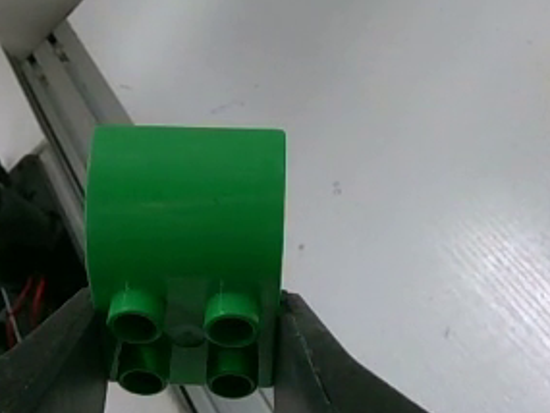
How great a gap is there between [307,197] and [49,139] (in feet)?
0.915

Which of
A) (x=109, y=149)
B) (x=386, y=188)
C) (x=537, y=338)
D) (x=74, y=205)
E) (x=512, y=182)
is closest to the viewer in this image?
(x=109, y=149)

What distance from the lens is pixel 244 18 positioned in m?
0.568

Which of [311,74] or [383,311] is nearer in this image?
[383,311]

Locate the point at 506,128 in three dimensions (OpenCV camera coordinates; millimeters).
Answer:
(120, -41, 406)

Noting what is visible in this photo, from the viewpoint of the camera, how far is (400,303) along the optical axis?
0.392 meters

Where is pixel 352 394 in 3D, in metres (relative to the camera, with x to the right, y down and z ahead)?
(0.009, 0.023, 0.092)

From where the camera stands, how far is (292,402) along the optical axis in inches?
3.92

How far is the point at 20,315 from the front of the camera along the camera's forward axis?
20.88 inches

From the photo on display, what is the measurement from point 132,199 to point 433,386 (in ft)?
0.907

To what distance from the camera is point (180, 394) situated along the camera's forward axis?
445 mm

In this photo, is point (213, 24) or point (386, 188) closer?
point (386, 188)

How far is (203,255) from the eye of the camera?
120 millimetres

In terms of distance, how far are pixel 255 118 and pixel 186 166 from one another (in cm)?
39.6

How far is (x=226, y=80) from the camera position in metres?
0.546

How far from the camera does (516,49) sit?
42.4 centimetres

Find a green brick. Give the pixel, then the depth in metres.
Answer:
[186,259], 0.120 metres

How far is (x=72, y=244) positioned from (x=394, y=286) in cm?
25.6
